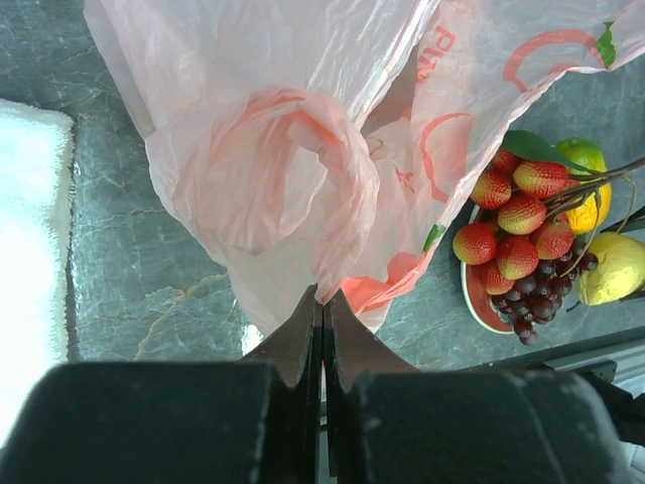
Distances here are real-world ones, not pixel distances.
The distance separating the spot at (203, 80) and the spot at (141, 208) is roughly 9.6 cm.
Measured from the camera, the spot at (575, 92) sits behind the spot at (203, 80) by 20.7 cm.
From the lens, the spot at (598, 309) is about 61.2 cm away.
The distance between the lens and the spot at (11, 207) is 19.8 cm.
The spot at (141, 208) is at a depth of 27.0 cm.
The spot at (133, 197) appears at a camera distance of 26.6 cm.
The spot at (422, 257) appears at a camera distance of 19.2 cm.
